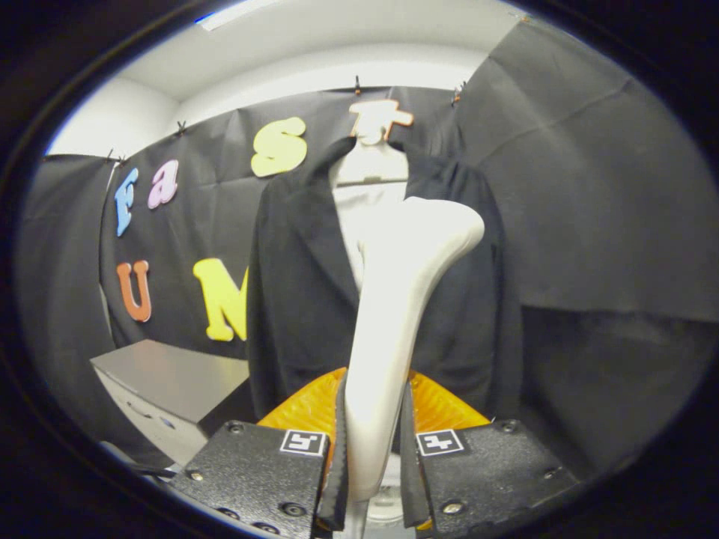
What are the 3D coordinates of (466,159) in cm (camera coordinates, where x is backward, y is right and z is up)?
(-55.9, 29.3, 35.8)

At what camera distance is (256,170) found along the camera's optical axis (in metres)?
0.65

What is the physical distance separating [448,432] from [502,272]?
1.042 ft

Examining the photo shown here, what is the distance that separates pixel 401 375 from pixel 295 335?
0.915 ft

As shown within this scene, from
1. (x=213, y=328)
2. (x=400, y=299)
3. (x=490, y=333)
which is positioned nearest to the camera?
(x=400, y=299)

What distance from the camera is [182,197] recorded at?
2.175ft

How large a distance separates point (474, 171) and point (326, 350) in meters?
0.41

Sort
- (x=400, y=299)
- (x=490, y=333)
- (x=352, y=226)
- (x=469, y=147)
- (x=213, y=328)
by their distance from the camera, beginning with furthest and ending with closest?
(x=213, y=328) → (x=469, y=147) → (x=352, y=226) → (x=490, y=333) → (x=400, y=299)

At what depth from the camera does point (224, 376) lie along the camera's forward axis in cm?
46.2

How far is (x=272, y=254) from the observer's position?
377mm

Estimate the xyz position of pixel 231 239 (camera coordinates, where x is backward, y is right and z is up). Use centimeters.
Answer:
(-66.7, -39.9, 10.8)

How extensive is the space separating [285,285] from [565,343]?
0.52m

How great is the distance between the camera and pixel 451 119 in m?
0.61

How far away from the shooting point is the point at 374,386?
0.343ft

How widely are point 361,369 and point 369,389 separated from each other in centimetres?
1.3

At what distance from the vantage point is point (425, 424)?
0.07 m

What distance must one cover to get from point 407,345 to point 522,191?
1.384ft

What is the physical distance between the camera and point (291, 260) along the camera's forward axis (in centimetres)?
36.1

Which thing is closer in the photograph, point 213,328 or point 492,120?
point 492,120

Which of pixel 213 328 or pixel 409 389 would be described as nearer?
pixel 409 389

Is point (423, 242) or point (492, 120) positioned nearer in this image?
point (423, 242)

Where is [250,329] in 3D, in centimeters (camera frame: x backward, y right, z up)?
(-41.3, -20.9, -12.7)

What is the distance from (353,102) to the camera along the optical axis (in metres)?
0.62
